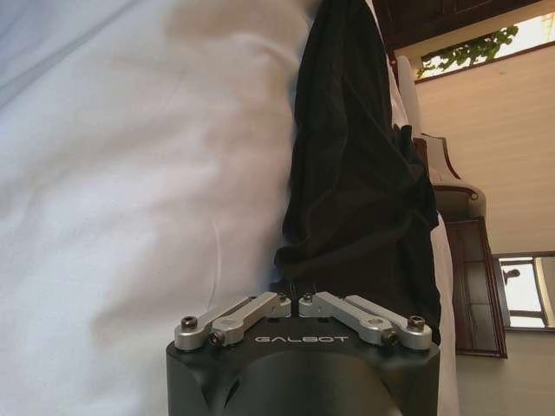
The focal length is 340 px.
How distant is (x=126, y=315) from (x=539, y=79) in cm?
473.9

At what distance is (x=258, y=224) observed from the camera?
0.216 meters

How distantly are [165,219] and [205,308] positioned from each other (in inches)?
2.01

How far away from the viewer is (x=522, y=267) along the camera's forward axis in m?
3.036

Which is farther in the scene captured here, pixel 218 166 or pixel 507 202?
pixel 507 202

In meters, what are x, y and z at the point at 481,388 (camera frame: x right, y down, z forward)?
(1.788, 1.533, 2.888)

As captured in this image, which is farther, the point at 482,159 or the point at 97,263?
the point at 482,159

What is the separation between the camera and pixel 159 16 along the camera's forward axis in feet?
0.686

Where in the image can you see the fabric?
(364, 173)

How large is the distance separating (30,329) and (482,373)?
143.71 inches

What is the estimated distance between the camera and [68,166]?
0.548ft

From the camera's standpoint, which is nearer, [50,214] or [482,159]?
[50,214]

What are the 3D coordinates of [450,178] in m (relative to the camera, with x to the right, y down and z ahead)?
(1.711, -0.306, 3.263)

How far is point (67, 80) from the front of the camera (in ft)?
0.585

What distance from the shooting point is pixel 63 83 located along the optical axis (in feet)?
0.582

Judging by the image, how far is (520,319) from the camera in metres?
2.908

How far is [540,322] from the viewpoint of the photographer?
2.833 metres

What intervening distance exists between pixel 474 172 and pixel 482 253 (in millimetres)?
1127
